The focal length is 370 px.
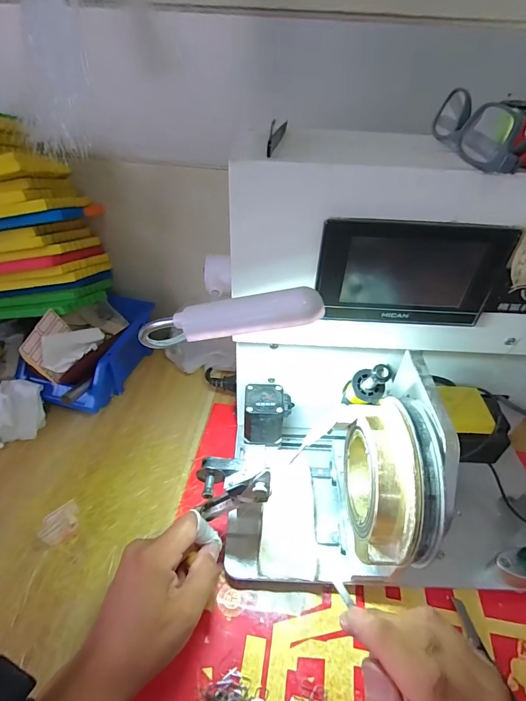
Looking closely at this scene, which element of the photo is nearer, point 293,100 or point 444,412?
point 444,412

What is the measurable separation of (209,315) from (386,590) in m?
0.335

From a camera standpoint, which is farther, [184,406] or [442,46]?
[184,406]

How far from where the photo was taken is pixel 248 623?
13.48 inches

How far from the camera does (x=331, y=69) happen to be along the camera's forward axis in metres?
0.408

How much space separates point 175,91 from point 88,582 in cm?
48.2

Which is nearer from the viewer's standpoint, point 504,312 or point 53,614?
point 504,312

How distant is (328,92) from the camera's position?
0.421 metres

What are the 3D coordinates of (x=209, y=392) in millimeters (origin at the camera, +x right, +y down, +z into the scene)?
(-79, 62, 553)

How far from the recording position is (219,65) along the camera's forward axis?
36.4 centimetres

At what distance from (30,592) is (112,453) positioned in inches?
6.15

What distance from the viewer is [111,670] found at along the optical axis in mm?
256

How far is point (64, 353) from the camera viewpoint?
1.557 ft

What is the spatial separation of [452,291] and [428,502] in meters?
0.160

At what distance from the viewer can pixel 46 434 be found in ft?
1.612

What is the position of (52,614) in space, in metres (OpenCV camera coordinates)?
(-0.193, 0.241, 0.341)

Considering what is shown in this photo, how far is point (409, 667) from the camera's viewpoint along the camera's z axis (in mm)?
187

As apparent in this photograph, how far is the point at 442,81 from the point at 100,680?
0.621 m

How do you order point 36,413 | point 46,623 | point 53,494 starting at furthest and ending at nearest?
point 36,413 > point 53,494 > point 46,623

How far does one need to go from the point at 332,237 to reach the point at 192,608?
29.7 centimetres

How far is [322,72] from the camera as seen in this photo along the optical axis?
16.03 inches

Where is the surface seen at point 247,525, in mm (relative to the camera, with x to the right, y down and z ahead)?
(-16, 176, 376)

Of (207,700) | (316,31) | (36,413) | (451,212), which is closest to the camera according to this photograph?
(451,212)
